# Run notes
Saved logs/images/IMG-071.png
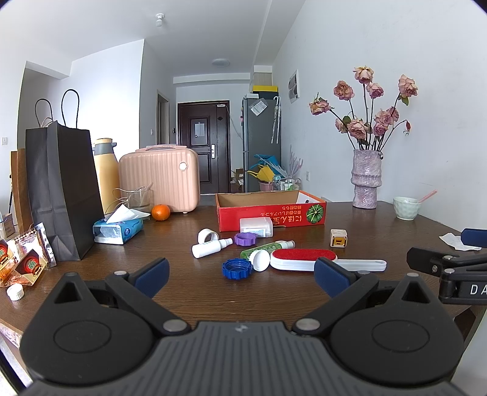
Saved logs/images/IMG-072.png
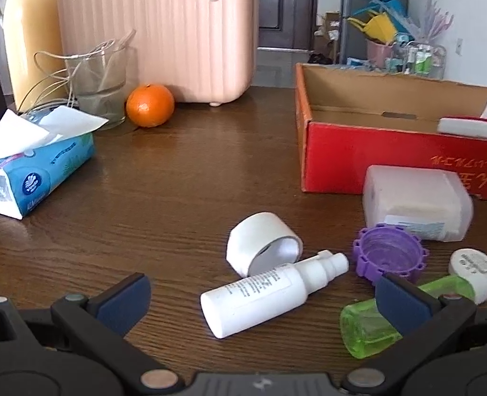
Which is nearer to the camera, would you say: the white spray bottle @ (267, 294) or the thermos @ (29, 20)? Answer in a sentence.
Comparing the white spray bottle @ (267, 294) and the thermos @ (29, 20), the smaller distance from the camera belongs to the white spray bottle.
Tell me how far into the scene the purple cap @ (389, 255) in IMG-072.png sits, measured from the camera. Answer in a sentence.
The camera is separated from the purple cap @ (389, 255) in IMG-072.png by 22.7 centimeters.
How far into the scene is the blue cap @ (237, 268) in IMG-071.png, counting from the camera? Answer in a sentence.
The blue cap @ (237, 268) in IMG-071.png has a depth from the camera of 40.8 centimeters.
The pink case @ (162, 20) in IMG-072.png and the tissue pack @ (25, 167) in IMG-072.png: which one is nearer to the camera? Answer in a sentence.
Checking the pink case @ (162, 20) in IMG-072.png against the tissue pack @ (25, 167) in IMG-072.png, the one with less depth is the tissue pack.
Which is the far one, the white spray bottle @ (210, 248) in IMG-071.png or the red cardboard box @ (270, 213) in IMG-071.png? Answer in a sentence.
As for the white spray bottle @ (210, 248) in IMG-071.png and the red cardboard box @ (270, 213) in IMG-071.png, the farther away is the red cardboard box.
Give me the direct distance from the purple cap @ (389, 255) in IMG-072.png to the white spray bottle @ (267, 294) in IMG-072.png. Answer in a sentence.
The purple cap @ (389, 255) in IMG-072.png and the white spray bottle @ (267, 294) in IMG-072.png are 9.4 centimeters apart.
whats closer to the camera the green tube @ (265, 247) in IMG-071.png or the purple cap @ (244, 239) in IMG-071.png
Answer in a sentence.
Between the purple cap @ (244, 239) in IMG-071.png and the green tube @ (265, 247) in IMG-071.png, the nearer to the camera turns out to be the green tube.
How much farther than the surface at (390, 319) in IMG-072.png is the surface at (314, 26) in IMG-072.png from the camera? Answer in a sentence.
The range offset of the surface at (314, 26) in IMG-072.png beyond the surface at (390, 319) in IMG-072.png is 402.5 centimeters.
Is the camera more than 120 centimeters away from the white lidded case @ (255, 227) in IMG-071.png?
Nope.
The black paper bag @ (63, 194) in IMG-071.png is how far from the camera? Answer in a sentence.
From the lens, the black paper bag @ (63, 194) in IMG-071.png is about 38.6 centimeters away.
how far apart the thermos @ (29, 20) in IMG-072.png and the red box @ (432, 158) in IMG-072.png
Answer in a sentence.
The vector from the thermos @ (29, 20) in IMG-072.png to the red box @ (432, 158) in IMG-072.png has a length of 61.0 centimeters.
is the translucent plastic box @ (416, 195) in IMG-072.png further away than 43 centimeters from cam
Nope.
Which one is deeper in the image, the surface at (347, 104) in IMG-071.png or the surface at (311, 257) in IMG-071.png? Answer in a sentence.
Ranking the surface at (311, 257) in IMG-071.png and the surface at (347, 104) in IMG-071.png by depth, the farther comes out as the surface at (347, 104) in IMG-071.png.
